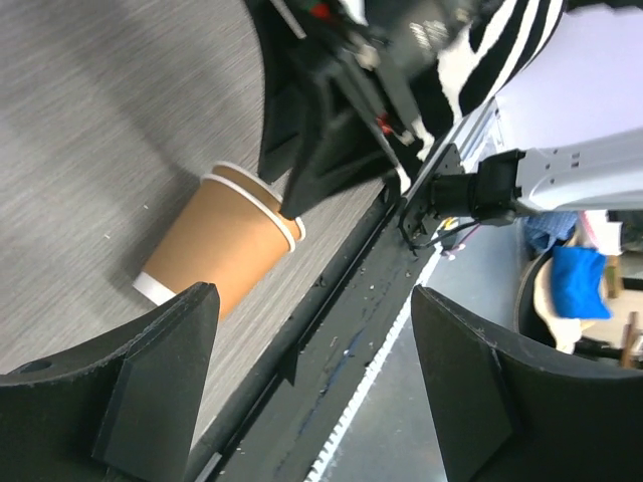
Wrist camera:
What's the distance from my viewpoint to the point at (565,89)? Round it. -> 68 centimeters
Give me the range from the camera to the point at (541,243). Round it. -> 88 centimeters
Camera-to-point at (307,158) range? Round it. -> 21 centimeters
The point at (352,414) is how far from the camera? Round it. -> 47 centimeters
